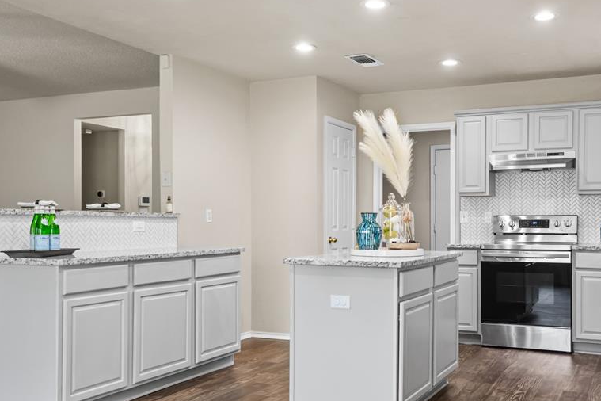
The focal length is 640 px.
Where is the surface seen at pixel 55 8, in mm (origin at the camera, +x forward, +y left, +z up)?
(4223, 1543, 1213)

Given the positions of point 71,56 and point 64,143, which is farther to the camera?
point 64,143

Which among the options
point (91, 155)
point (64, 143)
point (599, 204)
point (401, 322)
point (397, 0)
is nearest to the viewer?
point (401, 322)

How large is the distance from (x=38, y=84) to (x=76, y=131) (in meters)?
0.76

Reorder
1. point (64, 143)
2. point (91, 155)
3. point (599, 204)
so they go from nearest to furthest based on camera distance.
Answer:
point (599, 204) < point (64, 143) < point (91, 155)

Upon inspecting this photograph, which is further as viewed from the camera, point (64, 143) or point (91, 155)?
point (91, 155)

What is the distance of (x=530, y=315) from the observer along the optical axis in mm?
5425

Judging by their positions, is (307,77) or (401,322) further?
(307,77)

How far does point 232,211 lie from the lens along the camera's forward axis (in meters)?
6.05

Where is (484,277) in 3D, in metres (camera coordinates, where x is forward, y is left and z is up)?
(5.62, -1.63, -0.69)

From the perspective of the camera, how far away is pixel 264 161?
629 centimetres

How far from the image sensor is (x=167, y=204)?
530cm

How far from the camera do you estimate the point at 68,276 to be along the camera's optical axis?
3.41 m

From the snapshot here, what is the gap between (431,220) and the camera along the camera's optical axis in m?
8.82

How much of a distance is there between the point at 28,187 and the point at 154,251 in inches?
192

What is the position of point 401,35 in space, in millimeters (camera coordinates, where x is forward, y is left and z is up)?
(4725, -744, 1209)

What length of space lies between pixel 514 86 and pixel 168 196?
3448mm

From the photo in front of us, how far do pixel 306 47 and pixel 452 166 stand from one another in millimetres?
2172

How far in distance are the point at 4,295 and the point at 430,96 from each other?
4536 millimetres

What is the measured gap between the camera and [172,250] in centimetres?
437

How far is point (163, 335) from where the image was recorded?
409cm

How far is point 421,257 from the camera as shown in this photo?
3558 millimetres

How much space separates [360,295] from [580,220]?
3.42 m
